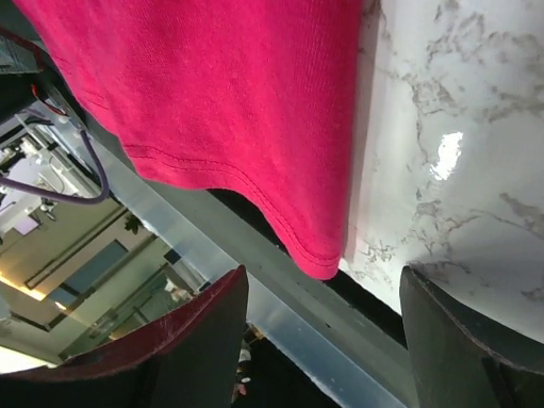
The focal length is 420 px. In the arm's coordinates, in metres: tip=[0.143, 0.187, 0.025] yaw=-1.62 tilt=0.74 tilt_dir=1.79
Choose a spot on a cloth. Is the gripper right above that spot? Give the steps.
Cloth: at (216, 66)
Where the gripper would land: (361, 236)
Error right in the picture ≈ -0.052 m
Error up in the picture ≈ 0.056 m
Picture right, in the arm's axes = (cos(yaw), sin(yaw)) = (cos(-1.62), sin(-1.62)) = (-0.049, -0.999)
Picture up, in the arm's axes = (-sin(yaw), cos(yaw)) = (0.999, -0.049)
Move = error right * picture right + error up * picture up = -0.052 * (-0.049, -0.999) + 0.056 * (0.999, -0.049) = (0.058, 0.049) m
Goal = tip + move = (0.143, 0.187) + (0.058, 0.049) = (0.201, 0.236) m
Distance to move = sqrt(0.058^2 + 0.049^2) = 0.076 m
Lined up (within 0.02 m)? 0.076 >= 0.02, so no
